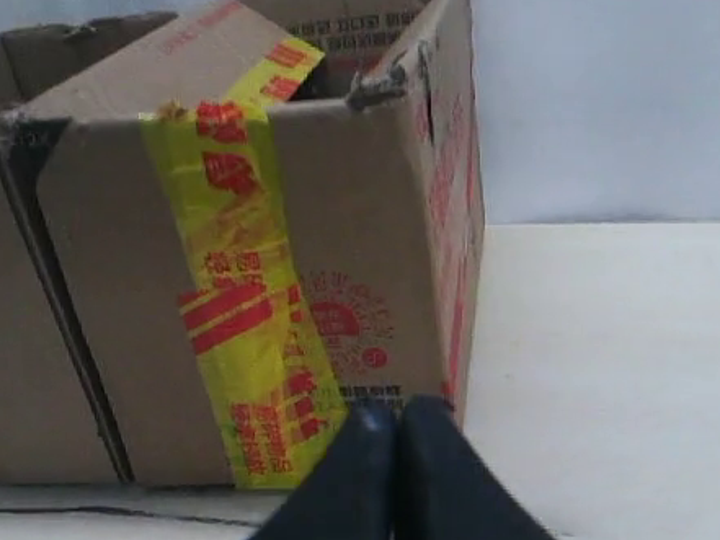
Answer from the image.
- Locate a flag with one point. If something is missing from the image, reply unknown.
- unknown
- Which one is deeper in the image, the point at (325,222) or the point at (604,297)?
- The point at (604,297)
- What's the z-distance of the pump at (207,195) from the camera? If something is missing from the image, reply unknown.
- unknown
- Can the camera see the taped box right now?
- Yes
